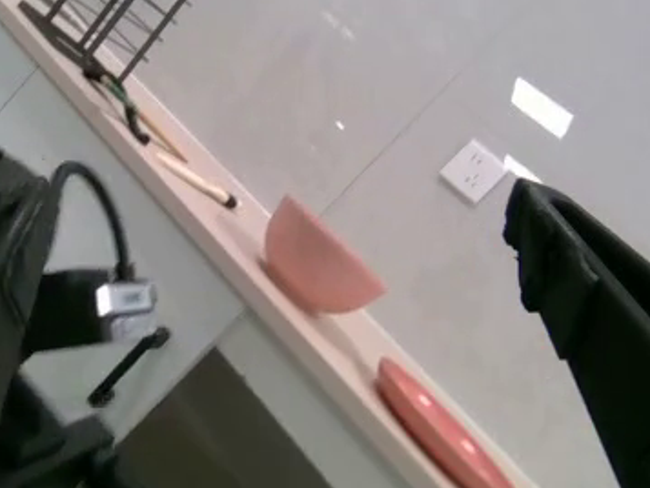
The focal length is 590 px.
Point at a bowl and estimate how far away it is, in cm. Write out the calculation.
Pixel: (321, 274)
Endpoints: (268, 225), (357, 308)
Apparent size = √((357 - 268)² + (308 - 225)²) = 122 px
Actual size ≈ 12.2 cm
Distance from the camera = focal length × actual size / apparent size = 590 × 12.2 / 122 = 59.0 cm
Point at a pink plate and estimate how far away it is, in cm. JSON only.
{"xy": [437, 432], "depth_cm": 47.8}
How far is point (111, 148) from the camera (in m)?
0.633
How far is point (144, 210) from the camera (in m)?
0.602
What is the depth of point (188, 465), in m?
0.525
